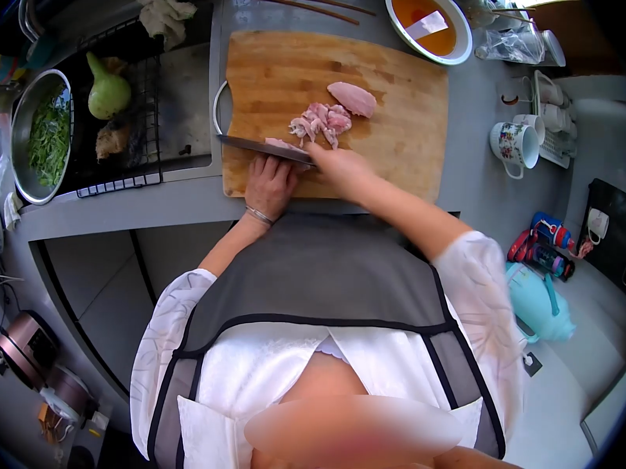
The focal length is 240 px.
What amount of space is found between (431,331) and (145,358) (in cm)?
27.1

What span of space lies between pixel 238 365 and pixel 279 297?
6.7 cm

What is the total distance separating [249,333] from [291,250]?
0.104m

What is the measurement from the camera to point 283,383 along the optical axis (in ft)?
0.471

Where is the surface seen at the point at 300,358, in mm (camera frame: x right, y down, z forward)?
(-8, 89, 155)

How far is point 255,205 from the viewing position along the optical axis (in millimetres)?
392

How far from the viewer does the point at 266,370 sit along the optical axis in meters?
0.149

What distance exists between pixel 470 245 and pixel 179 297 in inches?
13.86

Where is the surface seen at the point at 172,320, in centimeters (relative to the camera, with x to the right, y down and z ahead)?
(-15.3, 9.5, 21.8)

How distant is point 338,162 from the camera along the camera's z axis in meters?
0.328

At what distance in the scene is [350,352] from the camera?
0.164 meters

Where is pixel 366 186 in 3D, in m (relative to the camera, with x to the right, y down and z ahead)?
(0.073, -0.065, 0.315)

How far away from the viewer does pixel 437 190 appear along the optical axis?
477 millimetres

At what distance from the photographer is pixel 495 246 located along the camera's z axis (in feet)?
0.815

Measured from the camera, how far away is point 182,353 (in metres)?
0.173

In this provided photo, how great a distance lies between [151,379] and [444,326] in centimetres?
27.3

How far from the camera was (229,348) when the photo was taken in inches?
6.46
